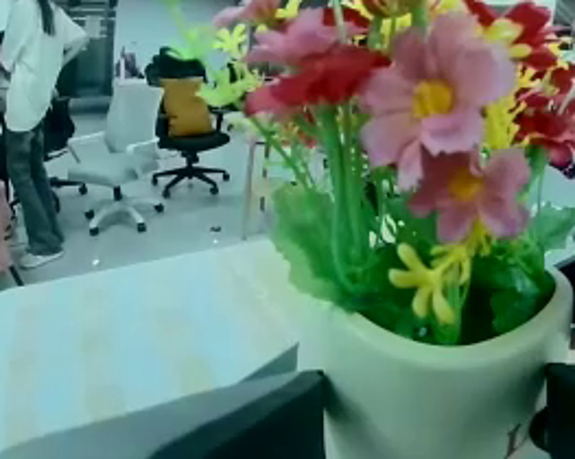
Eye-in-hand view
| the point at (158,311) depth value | 0.35 meters. |
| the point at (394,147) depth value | 0.08 meters. |
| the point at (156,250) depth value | 2.10 meters. |
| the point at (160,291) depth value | 0.38 meters. |
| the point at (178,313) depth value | 0.35 meters. |
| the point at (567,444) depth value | 0.05 meters. |
